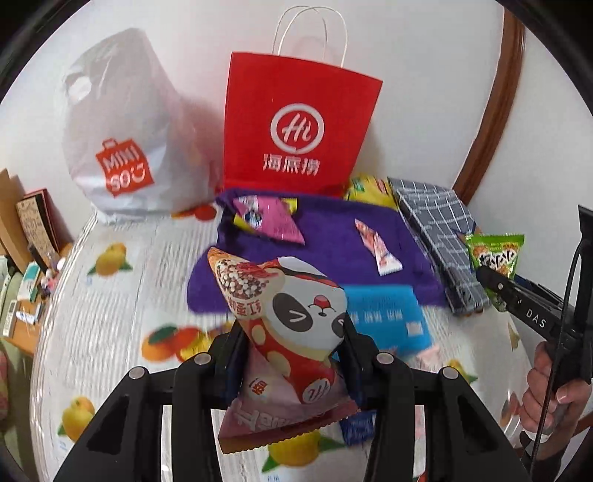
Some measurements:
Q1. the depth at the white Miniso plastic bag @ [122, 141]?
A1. 0.217 meters from the camera.

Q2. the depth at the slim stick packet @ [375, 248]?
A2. 0.359 meters from the camera.

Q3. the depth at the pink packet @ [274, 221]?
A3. 0.312 meters from the camera.

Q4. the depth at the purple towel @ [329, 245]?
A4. 0.369 meters from the camera.

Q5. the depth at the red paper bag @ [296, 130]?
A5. 0.316 meters from the camera.

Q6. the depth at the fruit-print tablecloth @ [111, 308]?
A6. 0.222 meters from the camera.

